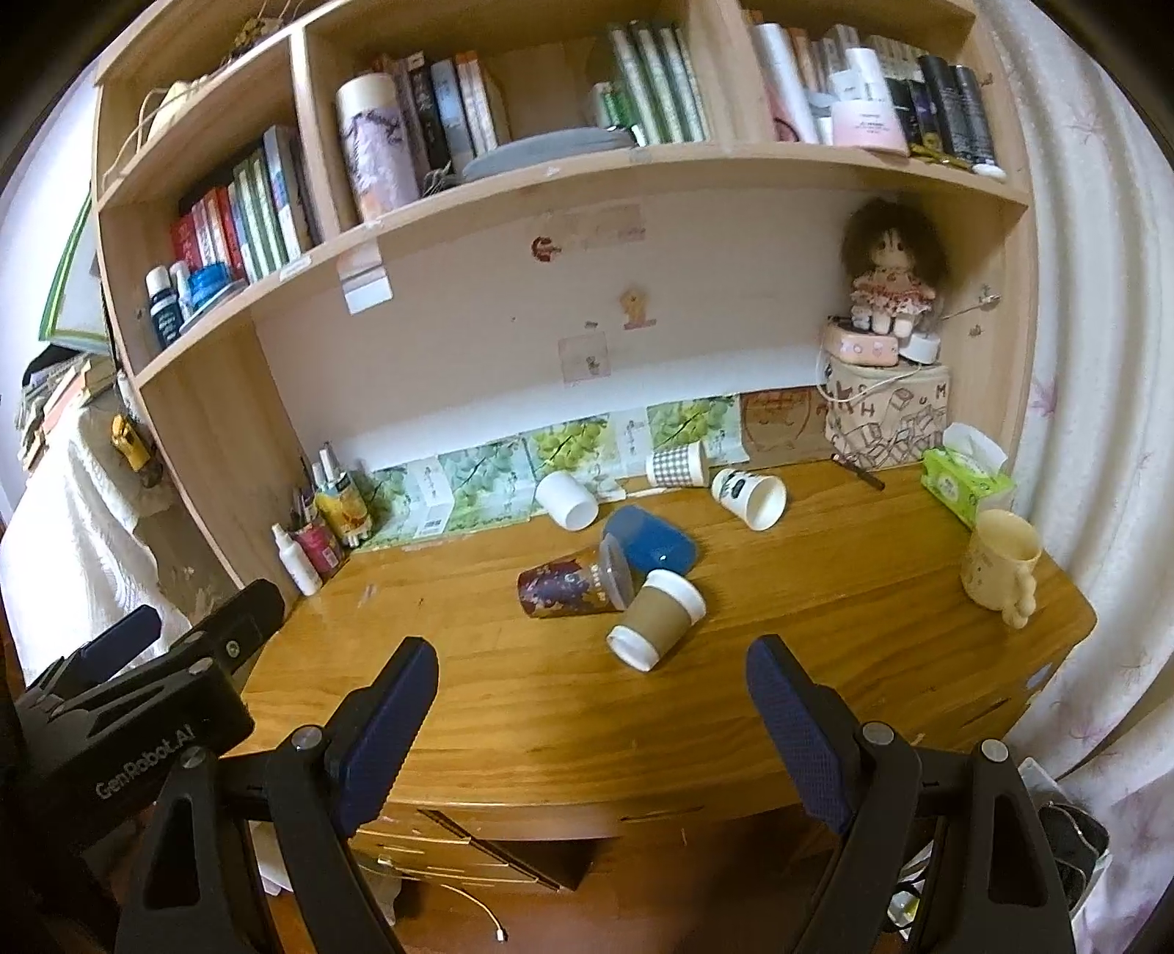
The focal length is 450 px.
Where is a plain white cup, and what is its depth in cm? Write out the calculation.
Location: (567, 500)
Opposite edges: (550, 517), (584, 485)
Apparent size = √((584 - 550)² + (517 - 485)²) = 47 px
True size ≈ 6.6 cm
Distance = focal length · true size / apparent size = 450 · 6.6 / 47 = 63.2 cm
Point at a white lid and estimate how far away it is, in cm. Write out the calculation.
Location: (638, 649)
Opposite edges: (611, 630), (653, 666)
Apparent size = √((653 - 611)² + (666 - 630)²) = 55 px
True size ≈ 5.2 cm
Distance = focal length · true size / apparent size = 450 · 5.2 / 55 = 42.5 cm
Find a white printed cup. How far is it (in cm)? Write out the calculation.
Location: (750, 496)
Opposite edges: (744, 522), (752, 473)
Apparent size = √((752 - 744)² + (522 - 473)²) = 50 px
True size ≈ 6.2 cm
Distance = focal length · true size / apparent size = 450 · 6.2 / 50 = 55.8 cm
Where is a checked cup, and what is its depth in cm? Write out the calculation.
Location: (676, 464)
Opposite edges: (647, 475), (707, 463)
Apparent size = √((707 - 647)² + (475 - 463)²) = 61 px
True size ≈ 9.3 cm
Distance = focal length · true size / apparent size = 450 · 9.3 / 61 = 68.6 cm
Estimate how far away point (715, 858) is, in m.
0.772
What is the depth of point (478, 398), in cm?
69.7
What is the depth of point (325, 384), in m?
0.665
